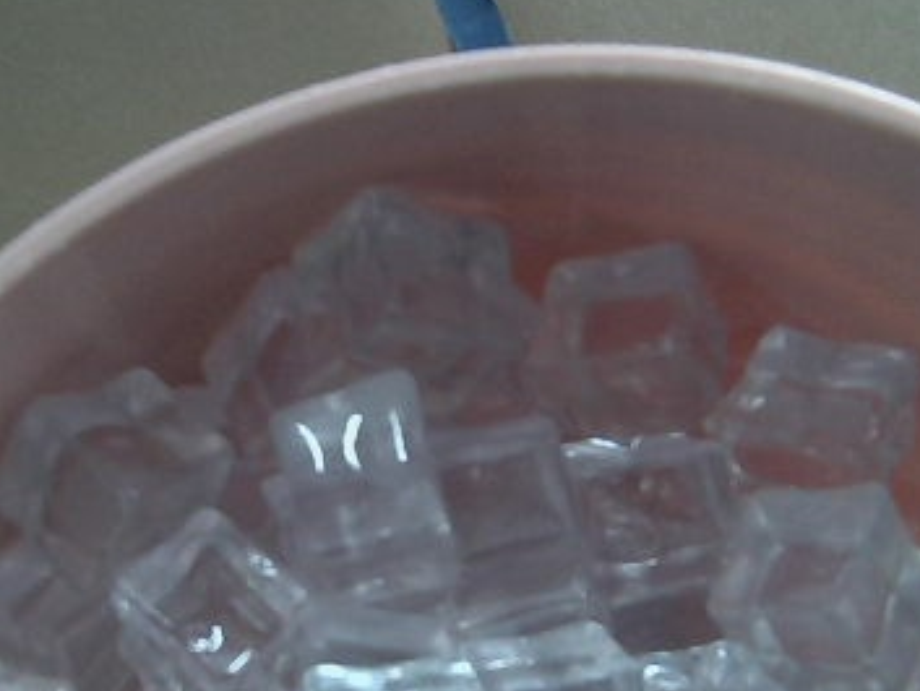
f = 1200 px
Q1. gripper aperture needed for the ice at pixel column 819, row 413? Give it in cm. Roughly is fine. Answer in JSON.
A1. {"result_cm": 3}

Q2. How far into the scene is the pink bowl, counting from the camera? Give it in cm. Roughly is fine. Answer in JSON.
A2. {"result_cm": 15}

